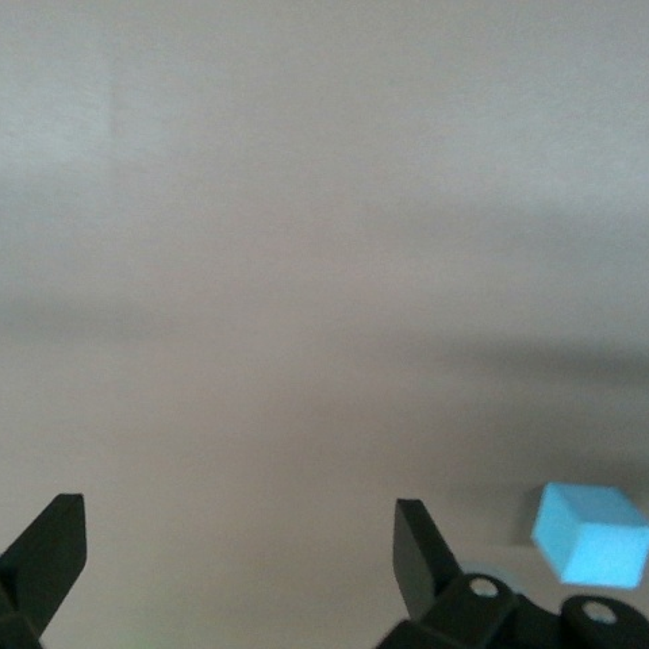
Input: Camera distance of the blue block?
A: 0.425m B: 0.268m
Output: A: 0.425m
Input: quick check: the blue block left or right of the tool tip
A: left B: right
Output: B: right
